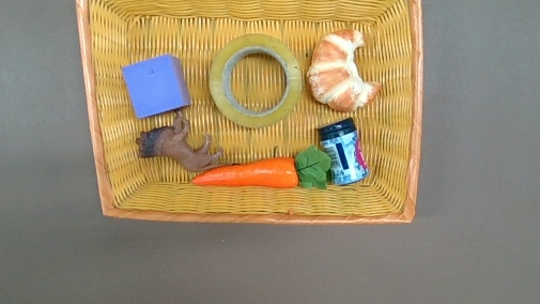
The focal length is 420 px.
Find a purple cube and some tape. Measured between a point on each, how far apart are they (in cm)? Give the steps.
Purple cube: at (155, 82), depth ≈ 47.9 cm
Tape: at (252, 43), depth ≈ 49.7 cm
Gap in the image plane ≈ 12.3 cm
Depth gap = 49.7 - 47.9 = 1.8 cm
Straight-line distance = √(gap in the image plane² + depth gap²) = √(12.3² + 1.8²) = 12.4 cm
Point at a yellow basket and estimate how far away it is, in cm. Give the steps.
Position in the image: (134, 18)
Edge pixels: (87, 99), (421, 99)
Size in the image = 421 - 87 = 334 px
Physical size ≈ 39.0 cm
Distance from the camera = focal length · physical size / size in the image = 420 · 39.0 / 334 = 49.0 cm
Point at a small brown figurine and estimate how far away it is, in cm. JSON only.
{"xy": [165, 141], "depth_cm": 52.4}
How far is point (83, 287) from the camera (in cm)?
59.4
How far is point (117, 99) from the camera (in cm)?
51.2
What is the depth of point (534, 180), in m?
0.559
